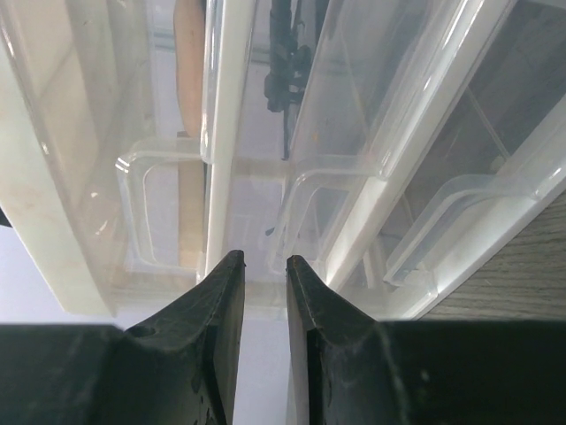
<question>For this image, determine the depth of the surface at x=105, y=282. (Unit: inches) Return JSON.</question>
<answer>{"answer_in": 8.3}</answer>
<question>For this image, determine the depth of the surface at x=406, y=25. (Unit: inches) Return JSON.</question>
<answer>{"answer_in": 5.4}</answer>
<question>For this image, determine the depth of the surface at x=253, y=351. (Unit: inches) Return JSON.</question>
<answer>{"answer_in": 26.8}</answer>
<question>For this image, determine the depth of the surface at x=103, y=235. (Unit: inches) Return JSON.</question>
<answer>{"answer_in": 7.9}</answer>
